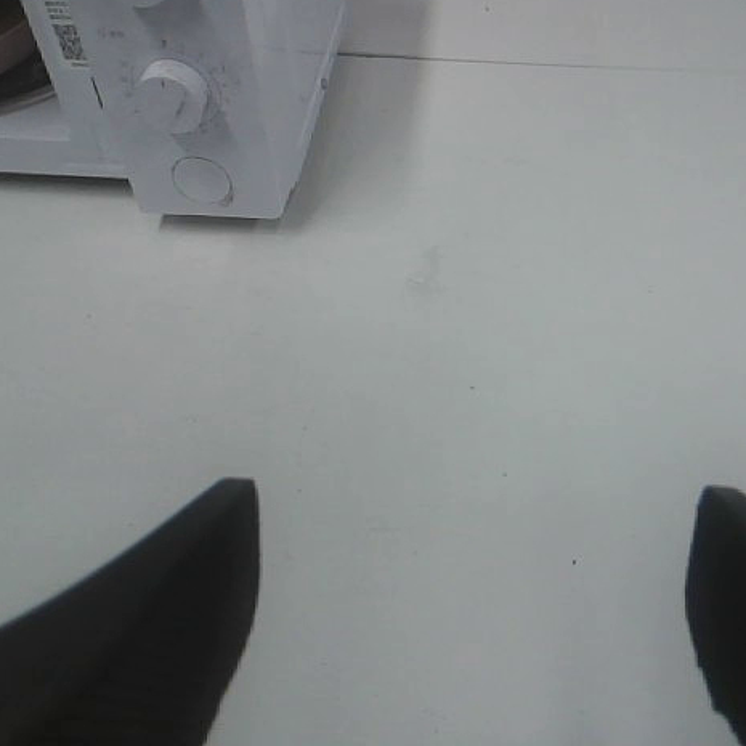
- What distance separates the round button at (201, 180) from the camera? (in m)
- 0.492m
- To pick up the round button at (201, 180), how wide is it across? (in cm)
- 3.4cm
